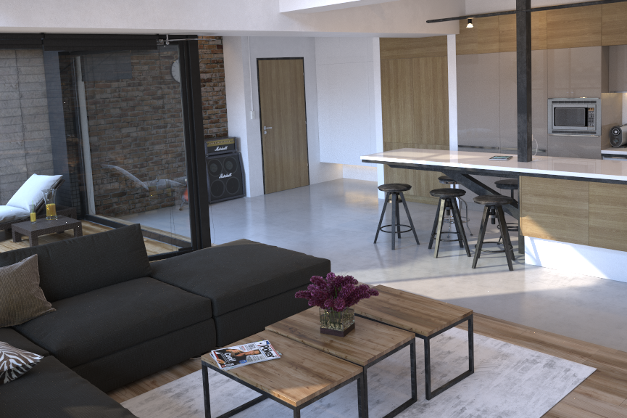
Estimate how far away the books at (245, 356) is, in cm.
298.3
